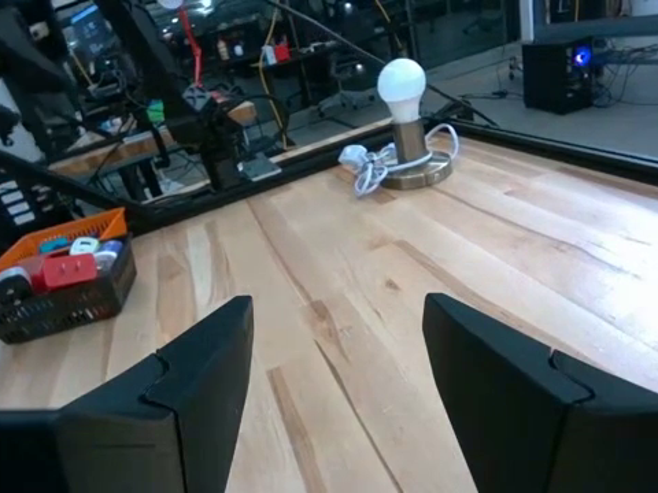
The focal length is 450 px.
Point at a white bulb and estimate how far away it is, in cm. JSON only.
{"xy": [400, 77], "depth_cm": 57.4}
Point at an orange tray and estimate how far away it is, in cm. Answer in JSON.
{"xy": [103, 226], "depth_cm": 62.1}
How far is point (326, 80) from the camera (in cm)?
412.8
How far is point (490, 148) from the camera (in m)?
0.631
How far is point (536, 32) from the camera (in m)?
3.362
